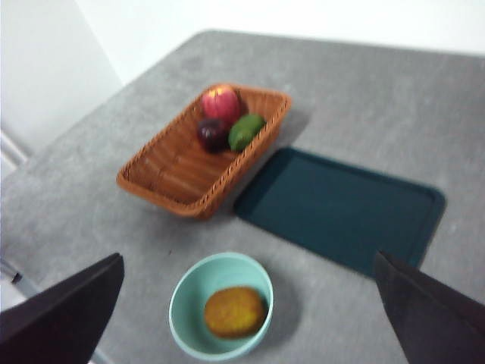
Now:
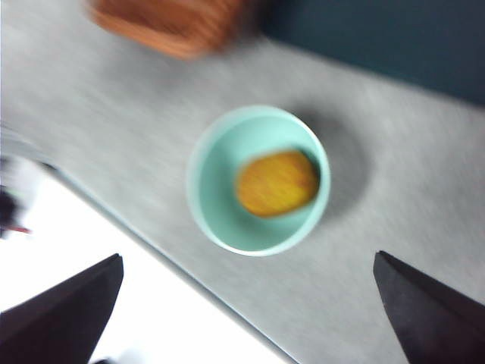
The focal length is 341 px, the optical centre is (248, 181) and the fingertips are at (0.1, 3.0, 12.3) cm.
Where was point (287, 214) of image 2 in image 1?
[237, 337]
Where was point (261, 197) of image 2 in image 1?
[222, 315]
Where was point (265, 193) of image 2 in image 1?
[226, 313]
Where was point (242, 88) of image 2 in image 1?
[217, 245]
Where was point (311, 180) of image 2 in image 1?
[261, 310]
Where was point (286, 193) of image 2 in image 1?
[242, 314]
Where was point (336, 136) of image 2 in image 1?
[279, 286]
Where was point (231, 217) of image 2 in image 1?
[193, 335]
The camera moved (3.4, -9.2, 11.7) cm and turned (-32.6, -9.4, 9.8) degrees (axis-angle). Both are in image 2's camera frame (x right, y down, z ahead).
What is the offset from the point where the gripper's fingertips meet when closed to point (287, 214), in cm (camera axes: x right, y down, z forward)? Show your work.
Match in image 1: (237, 337)
Lens distortion: small
Without the rotation = (237, 337) rotated by (32.6, 9.4, -9.8) degrees = (302, 129)
Shift in y = 129 − 214 = -85 px
Pixels from centre = 129 − 181 = -52 px
Depth = (focal length × move down − pixels from centre × move ahead) ÷ shift = (341 × (-9.2) − (-52) × 11.7) ÷ (-85) = (-3137.2 − (-608.4)) ÷ (-85) = -2528.8 ÷ (-85) = 29.8 cm
Right of the camera = (x − centre x) × depth ÷ focal length = (287 − 248) × 29.8 ÷ 341 = 3.4 cm
Down from the camera = (y − centre y) × depth ÷ focal length = (214 − 181) × 29.8 ÷ 341 = 2.9 cm
From the fingertips = (right, down, depth) − fingertips = (3.4, 2.9, 29.8) − (0.1, 3.0, 12.3) = (3.3, -0.1, 17.5) cm
Would the fingertips close on that exact spot? no
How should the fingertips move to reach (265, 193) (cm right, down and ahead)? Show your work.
Match in image 1: (226, 313)
Lens distortion: small
Without the rotation = (226, 313) rotated by (32.6, 9.4, -9.8) degrees = (288, 110)
Shift in y = 110 − 193 = -83 px
Pixels from centre = 110 − 181 = -71 px
Depth = (focal length × move down − pixels from centre × move ahead) ÷ shift = (341 × (-9.2) − (-71) × 11.7) ÷ (-83) = (-3137.2 − (-830.7)) ÷ (-83) = -2306.5 ÷ (-83) = 27.8 cm
Right of the camera = (x − centre x) × depth ÷ focal length = (265 − 248) × 27.8 ÷ 341 = 1.4 cm
Down from the camera = (y − centre y) × depth ÷ focal length = (193 − 181) × 27.8 ÷ 341 = 1.0 cm
From the fingertips = (right, down, depth) − fingertips = (1.4, 1.0, 27.8) − (0.1, 3.0, 12.3) = (1.3, -2.0, 15.5) cm
Would the fingertips close on that exact spot? no
